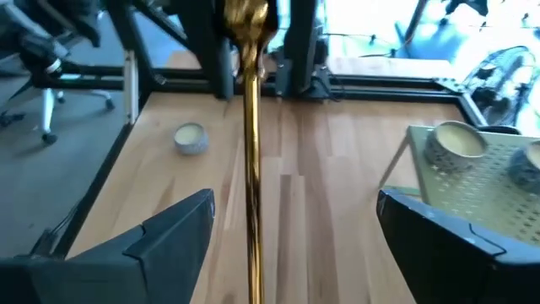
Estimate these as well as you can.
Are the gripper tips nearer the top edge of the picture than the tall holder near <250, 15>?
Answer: no
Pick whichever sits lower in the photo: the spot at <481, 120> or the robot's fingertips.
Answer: the robot's fingertips
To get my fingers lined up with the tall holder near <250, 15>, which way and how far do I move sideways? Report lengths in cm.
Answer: left by 1.9 centimetres
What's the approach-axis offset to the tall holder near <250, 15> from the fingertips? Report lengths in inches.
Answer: 0.4 inches
